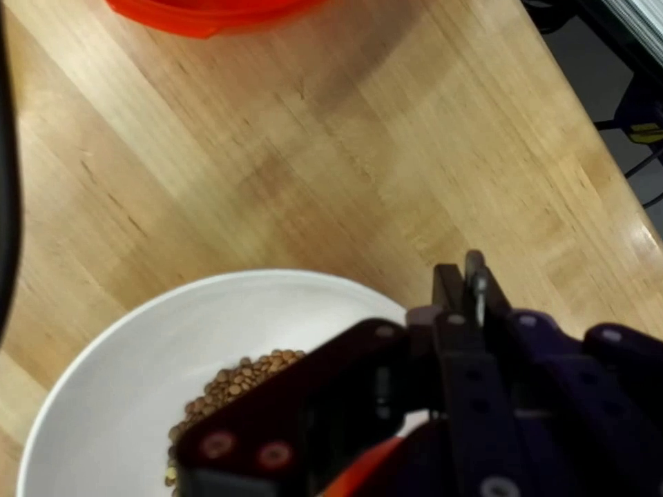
What's the spatial distance between the point at (19, 34) and the point at (404, 258)?
A) 0.093 meters
B) 0.203 meters
Answer: B) 0.203 meters
Give me the range from the camera to the point at (536, 281).
A) 0.610 meters
B) 0.282 meters
C) 0.131 meters
Answer: B) 0.282 meters
Taking 0.1 meters as the threshold, is the point at (543, 70) beyond it from the camera?
A) No
B) Yes
Answer: B) Yes
distance camera the point at (19, 34)
A) 0.233 meters
B) 1.500 meters
C) 0.806 meters
D) 0.433 meters
Answer: A) 0.233 meters
Between the point at (543, 70) and the point at (22, 420), what's the distance?
A) 0.317 meters
B) 0.474 meters
Answer: A) 0.317 meters
Find the distance between the point at (22, 420) and the camera.
A) 0.451 meters
B) 0.256 meters
Answer: B) 0.256 meters
Depth to the point at (197, 340), please.
A) 0.098 meters
B) 0.370 meters
C) 0.152 meters
D) 0.237 meters
Answer: D) 0.237 meters
The point at (536, 281) from the point at (47, 240), distance?
A) 0.414 meters
B) 0.252 meters
Answer: B) 0.252 meters
